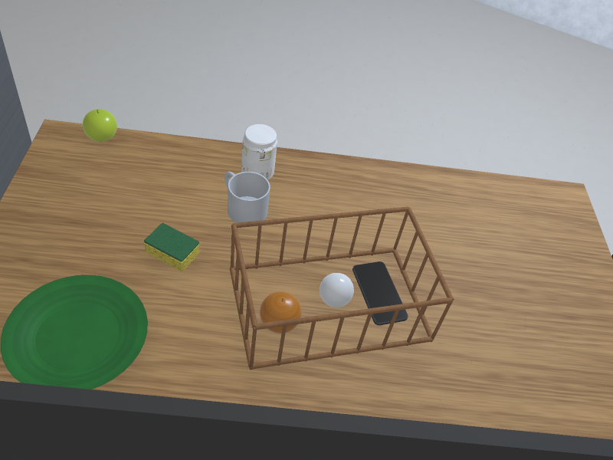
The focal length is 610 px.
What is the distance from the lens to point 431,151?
9.379 ft

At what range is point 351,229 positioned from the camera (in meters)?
1.336

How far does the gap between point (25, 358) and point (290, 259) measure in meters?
0.519

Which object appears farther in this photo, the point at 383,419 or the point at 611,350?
the point at 611,350

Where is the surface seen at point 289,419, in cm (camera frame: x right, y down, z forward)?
(-1.9, 20.4, 65.2)

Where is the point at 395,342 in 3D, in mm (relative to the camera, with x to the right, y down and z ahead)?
(168, 211, 1141)

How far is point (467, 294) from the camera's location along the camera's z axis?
1252 mm

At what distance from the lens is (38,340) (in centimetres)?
106.6

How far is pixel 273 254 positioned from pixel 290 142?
158.7 cm

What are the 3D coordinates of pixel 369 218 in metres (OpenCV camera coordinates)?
(0.142, -0.027, 1.366)

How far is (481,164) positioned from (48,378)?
2.280m

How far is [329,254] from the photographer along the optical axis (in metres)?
1.280

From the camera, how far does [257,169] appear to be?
136.7 centimetres

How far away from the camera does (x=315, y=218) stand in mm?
1157

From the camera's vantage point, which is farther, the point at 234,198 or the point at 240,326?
the point at 234,198

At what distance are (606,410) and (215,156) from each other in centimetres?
97.7

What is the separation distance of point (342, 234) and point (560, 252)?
1.624 ft

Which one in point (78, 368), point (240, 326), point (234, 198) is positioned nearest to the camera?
point (78, 368)

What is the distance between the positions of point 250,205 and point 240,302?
23.6 cm

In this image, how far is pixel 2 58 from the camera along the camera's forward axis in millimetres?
1330

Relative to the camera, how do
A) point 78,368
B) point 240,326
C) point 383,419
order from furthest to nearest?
point 240,326, point 78,368, point 383,419

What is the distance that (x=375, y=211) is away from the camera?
118.6cm

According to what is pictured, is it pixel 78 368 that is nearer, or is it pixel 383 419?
pixel 383 419
